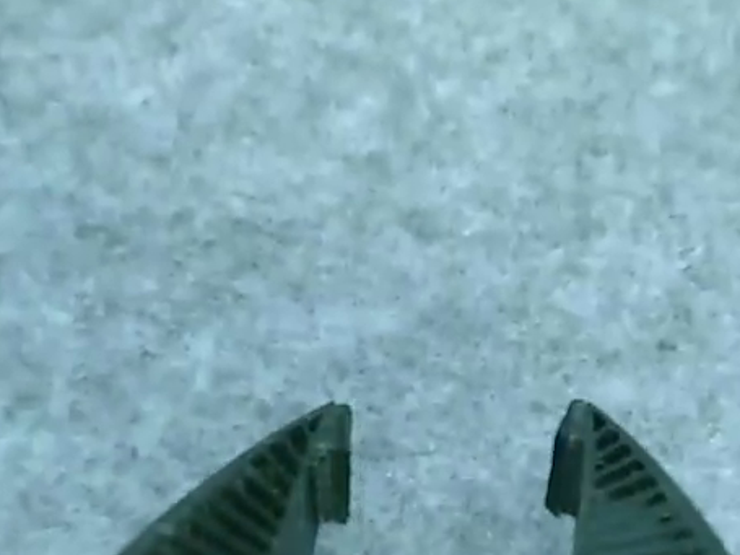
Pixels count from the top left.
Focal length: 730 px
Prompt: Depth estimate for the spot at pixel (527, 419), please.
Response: roughly 0.129 m

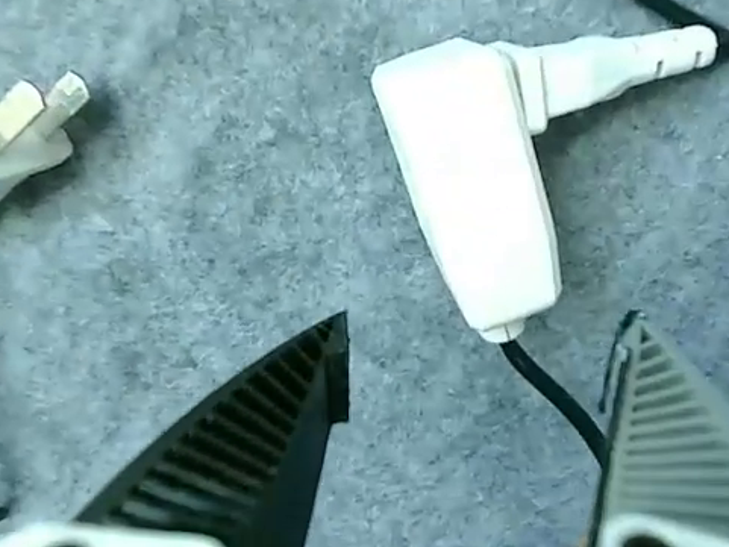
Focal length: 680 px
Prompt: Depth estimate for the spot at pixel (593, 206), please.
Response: roughly 0.144 m

